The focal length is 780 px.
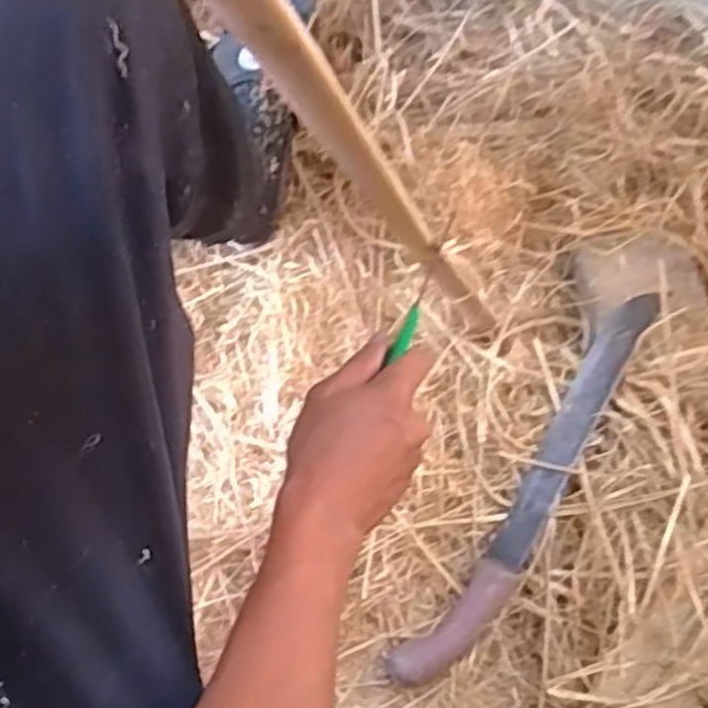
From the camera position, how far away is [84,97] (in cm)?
33.5

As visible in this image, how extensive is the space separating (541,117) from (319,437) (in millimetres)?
536

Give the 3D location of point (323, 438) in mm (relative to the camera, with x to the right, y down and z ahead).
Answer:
(-18, 49, 445)

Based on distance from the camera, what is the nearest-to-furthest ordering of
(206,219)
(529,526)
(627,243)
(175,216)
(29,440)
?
1. (29,440)
2. (175,216)
3. (206,219)
4. (529,526)
5. (627,243)

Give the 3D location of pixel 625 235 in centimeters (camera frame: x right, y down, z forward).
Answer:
(25.0, -10.6, 77.2)

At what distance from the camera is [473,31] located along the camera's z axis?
88.0cm

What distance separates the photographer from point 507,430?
2.381ft

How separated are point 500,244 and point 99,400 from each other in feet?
1.68

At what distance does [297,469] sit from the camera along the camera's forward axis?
17.04 inches

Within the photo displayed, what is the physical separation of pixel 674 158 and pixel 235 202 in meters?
0.43

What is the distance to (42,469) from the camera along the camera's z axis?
33.8cm

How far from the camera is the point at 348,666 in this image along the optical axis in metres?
0.67

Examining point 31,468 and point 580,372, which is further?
point 580,372

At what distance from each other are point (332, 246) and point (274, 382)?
15.6cm

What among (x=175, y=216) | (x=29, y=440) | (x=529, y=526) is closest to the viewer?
(x=29, y=440)

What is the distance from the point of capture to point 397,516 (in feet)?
2.24

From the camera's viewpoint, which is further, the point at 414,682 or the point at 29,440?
the point at 414,682

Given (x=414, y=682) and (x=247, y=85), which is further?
(x=247, y=85)

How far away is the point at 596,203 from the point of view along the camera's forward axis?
0.78 meters

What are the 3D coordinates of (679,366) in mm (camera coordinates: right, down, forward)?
(283, 15, 719)

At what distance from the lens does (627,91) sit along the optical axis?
2.659 ft

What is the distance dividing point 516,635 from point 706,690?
0.494 feet

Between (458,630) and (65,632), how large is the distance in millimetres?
395
